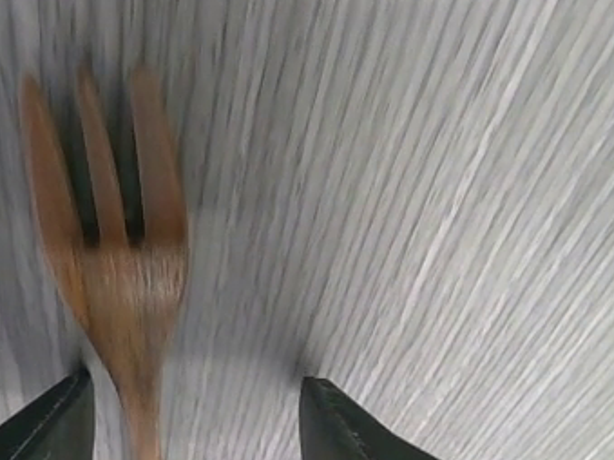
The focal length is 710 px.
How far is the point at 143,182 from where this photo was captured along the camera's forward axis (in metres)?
0.11

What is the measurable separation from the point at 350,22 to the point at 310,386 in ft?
0.23

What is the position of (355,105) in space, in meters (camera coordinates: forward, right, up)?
(0.107, 0.007, 0.018)

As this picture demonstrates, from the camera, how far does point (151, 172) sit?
0.347 ft

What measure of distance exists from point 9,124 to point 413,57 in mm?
58

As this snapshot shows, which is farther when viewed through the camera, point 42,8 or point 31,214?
point 31,214

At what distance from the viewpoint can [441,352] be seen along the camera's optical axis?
0.495 ft

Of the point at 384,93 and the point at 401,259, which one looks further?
the point at 401,259

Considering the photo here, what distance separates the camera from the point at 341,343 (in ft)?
0.47

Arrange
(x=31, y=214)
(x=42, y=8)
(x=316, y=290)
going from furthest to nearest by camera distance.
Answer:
(x=316, y=290)
(x=31, y=214)
(x=42, y=8)

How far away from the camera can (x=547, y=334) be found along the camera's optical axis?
151 millimetres

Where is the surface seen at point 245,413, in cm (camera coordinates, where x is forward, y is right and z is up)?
(15.7, -1.4, -4.2)

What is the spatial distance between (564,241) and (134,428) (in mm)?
94

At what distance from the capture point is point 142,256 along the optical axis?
4.52 inches

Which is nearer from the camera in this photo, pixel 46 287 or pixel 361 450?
pixel 361 450

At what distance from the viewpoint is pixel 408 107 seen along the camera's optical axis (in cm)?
10.9

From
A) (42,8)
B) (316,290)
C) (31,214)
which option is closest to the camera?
(42,8)

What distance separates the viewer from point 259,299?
13.2 centimetres

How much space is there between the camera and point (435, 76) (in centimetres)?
10.6

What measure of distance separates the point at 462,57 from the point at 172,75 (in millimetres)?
40

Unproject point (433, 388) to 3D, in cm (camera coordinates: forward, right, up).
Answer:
(16.0, 2.8, -3.5)

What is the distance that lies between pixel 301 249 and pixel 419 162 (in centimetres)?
2.5
